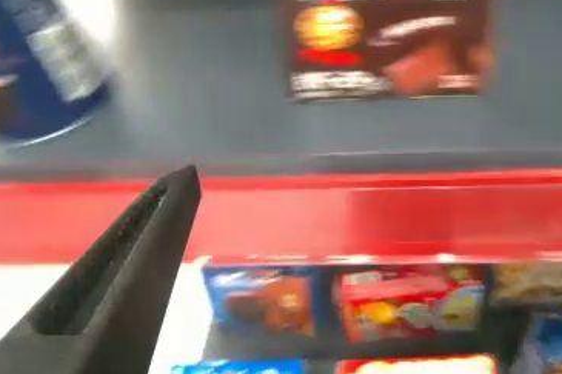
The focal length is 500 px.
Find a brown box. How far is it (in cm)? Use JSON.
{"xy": [385, 19], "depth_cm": 20.5}
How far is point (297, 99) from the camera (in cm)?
23.6
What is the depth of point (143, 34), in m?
0.29
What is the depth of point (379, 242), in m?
0.22
